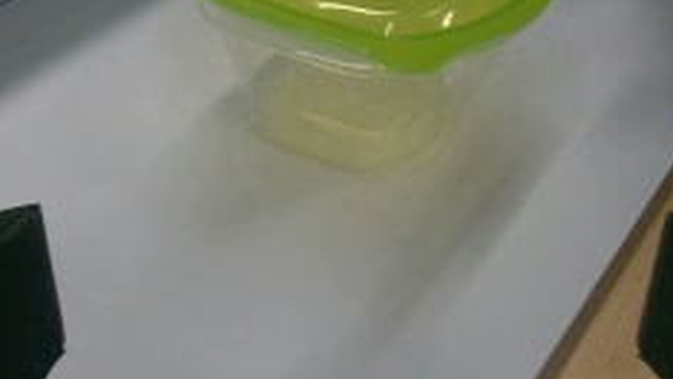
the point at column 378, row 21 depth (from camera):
16.3 cm
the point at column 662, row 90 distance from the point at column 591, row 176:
6.0 cm
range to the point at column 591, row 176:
21.5 cm
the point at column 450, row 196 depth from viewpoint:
20.4 cm
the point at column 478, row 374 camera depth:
16.5 cm
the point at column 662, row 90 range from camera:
24.7 cm
